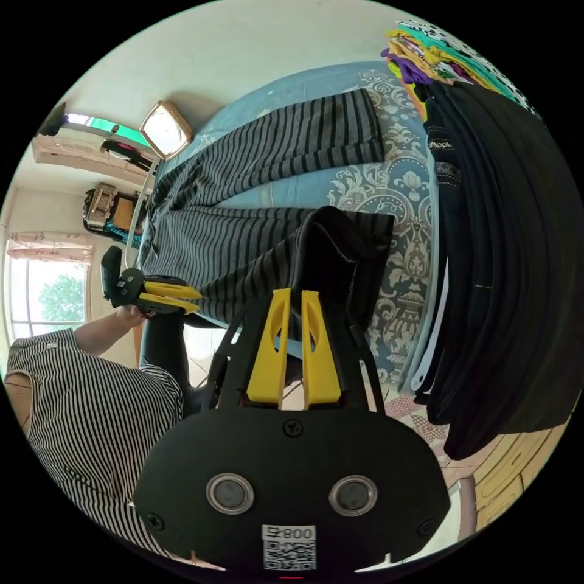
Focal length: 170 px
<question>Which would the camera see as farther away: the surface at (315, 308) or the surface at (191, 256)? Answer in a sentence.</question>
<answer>Measured from the camera, the farther of the surface at (315, 308) and the surface at (191, 256) is the surface at (191, 256).</answer>
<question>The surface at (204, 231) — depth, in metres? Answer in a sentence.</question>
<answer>Judging by eye, the surface at (204, 231) is 0.414 metres from the camera.</answer>
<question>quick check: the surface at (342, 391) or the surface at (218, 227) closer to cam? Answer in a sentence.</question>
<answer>Of the two, the surface at (342, 391) and the surface at (218, 227), the one nearest the camera is the surface at (342, 391).</answer>
